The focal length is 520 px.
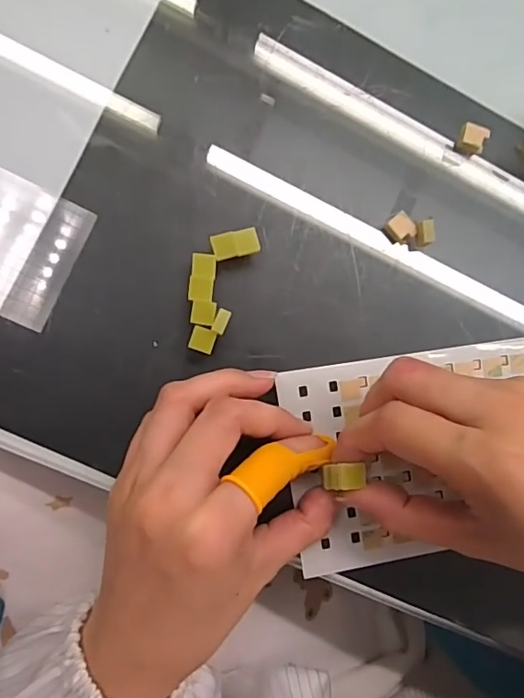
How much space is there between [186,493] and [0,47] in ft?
2.968

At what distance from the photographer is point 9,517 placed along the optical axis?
256 mm

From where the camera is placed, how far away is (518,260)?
3.183ft

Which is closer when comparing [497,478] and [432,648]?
[497,478]

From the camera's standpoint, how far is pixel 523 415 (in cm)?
17.0

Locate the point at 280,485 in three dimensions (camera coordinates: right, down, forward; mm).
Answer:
(7, 54, 201)

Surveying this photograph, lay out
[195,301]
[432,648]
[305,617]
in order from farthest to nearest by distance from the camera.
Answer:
[432,648]
[305,617]
[195,301]

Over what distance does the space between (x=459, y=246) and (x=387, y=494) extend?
943mm

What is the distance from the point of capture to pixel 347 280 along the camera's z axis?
0.800 feet

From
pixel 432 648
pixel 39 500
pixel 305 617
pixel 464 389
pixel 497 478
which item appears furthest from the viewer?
pixel 432 648

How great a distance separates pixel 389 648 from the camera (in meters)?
0.371

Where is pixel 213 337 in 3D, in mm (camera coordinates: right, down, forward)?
(-21, -4, 233)

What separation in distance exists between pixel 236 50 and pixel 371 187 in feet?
1.172

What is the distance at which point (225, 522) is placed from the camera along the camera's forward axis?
7.04 inches

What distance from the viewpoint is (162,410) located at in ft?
0.668

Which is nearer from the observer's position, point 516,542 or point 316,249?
point 516,542

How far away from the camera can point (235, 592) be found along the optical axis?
0.645 feet

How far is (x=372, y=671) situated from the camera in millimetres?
344

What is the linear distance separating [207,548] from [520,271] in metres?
0.978

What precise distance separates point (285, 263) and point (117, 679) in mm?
189

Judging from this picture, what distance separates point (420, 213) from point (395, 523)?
0.946 metres

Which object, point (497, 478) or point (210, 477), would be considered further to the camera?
point (210, 477)

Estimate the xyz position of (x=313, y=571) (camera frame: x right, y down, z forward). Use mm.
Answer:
(24, 104, 234)
